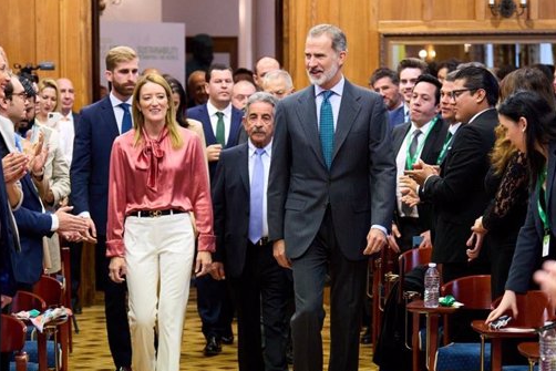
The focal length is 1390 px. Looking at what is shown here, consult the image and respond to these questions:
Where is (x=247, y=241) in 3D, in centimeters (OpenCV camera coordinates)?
(-18, 33, 817)

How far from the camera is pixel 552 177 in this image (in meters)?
6.14

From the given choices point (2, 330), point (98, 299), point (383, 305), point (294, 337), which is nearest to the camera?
point (2, 330)

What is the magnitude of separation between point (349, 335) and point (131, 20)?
13790mm

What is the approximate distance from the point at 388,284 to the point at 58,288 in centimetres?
250

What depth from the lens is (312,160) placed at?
7.16 m

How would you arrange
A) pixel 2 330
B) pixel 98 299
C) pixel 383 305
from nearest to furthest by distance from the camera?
pixel 2 330 → pixel 383 305 → pixel 98 299

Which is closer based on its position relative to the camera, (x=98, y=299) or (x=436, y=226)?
(x=436, y=226)

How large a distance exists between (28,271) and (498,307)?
233 centimetres

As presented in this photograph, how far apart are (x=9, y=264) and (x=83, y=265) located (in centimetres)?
719

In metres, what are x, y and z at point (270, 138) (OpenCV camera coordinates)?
(-0.04, -0.28, 8.39)

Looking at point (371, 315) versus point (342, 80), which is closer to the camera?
point (342, 80)

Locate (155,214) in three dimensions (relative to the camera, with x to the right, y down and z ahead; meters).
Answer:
(-0.68, 0.16, 7.68)

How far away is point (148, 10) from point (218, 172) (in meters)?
12.5

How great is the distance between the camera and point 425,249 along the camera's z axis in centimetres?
813

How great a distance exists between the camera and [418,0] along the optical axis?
12900 mm

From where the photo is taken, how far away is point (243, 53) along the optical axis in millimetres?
22535

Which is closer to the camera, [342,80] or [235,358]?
[342,80]

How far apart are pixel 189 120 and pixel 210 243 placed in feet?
8.28

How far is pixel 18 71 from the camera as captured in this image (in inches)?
485

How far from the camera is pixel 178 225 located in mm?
7636

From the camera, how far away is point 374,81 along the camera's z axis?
35.9 ft

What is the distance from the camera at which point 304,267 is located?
23.3ft
